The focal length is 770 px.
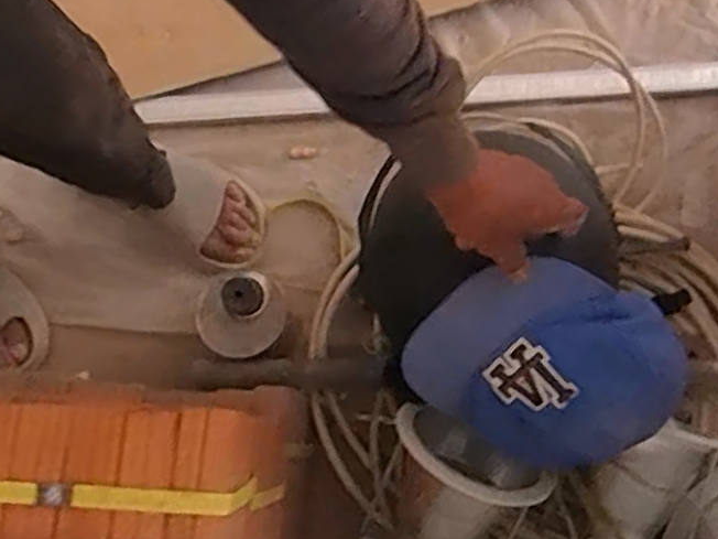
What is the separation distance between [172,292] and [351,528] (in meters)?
0.355

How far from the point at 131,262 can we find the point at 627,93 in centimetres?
63.8

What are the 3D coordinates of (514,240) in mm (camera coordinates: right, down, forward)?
(108, -20, 525)

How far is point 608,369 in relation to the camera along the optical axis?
619mm

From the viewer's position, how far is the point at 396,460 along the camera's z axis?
0.869 m

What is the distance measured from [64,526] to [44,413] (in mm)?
79

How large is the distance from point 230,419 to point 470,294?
0.207 meters

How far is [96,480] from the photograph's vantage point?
55.3cm

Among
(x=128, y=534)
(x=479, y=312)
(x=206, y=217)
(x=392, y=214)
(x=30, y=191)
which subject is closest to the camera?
(x=128, y=534)

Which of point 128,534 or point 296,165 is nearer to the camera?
point 128,534

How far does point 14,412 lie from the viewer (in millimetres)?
574

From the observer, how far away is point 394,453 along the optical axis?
2.863 feet

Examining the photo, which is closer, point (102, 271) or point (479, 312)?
point (479, 312)

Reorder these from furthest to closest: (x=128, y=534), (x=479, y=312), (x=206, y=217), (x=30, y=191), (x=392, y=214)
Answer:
(x=30, y=191), (x=206, y=217), (x=392, y=214), (x=479, y=312), (x=128, y=534)

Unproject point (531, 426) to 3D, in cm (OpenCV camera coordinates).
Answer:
(14.8, 13.4, 64.8)

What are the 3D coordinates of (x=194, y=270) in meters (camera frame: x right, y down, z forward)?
(-0.198, 0.001, 0.968)

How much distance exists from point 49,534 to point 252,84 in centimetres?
62.9

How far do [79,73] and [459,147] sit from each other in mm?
267

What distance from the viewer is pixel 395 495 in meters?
0.850

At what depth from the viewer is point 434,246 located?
726mm

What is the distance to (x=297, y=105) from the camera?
1.000 m

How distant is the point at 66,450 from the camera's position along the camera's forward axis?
0.559 m
